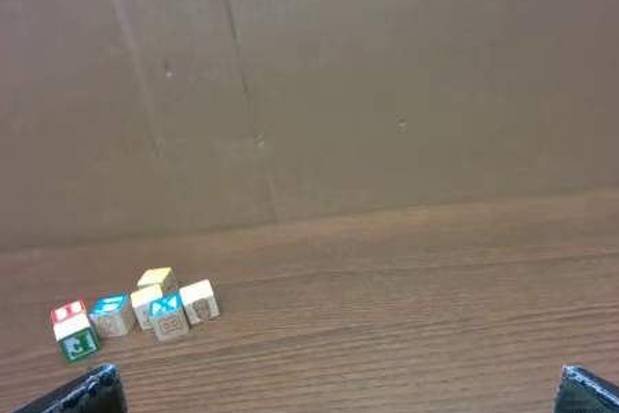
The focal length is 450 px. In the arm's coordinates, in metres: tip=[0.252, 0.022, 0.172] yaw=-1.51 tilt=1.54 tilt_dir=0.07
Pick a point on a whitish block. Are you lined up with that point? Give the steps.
Whitish block: at (113, 317)
Where the gripper would land, going straight down: below the picture
Offset right in the picture ≈ -0.253 m
Offset up in the picture ≈ 0.284 m
Picture right, in the arm's axes = (cos(yaw), sin(yaw)) = (cos(-1.51), sin(-1.51)) = (0.061, -0.998)
Picture up, in the arm's axes = (-sin(yaw), cos(yaw)) = (0.998, 0.061)
Move = offset right × picture right + offset up × picture up = -0.253 × (0.061, -0.998) + 0.284 × (0.998, 0.061) = (0.268, 0.270) m
New position = tip + move = (0.252, 0.022) + (0.268, 0.270) = (0.520, 0.292) m
Length of the move = √(0.268² + 0.270²) = 0.380 m
Lined up (within 0.02 m)? 0.380 ≥ 0.02, so no
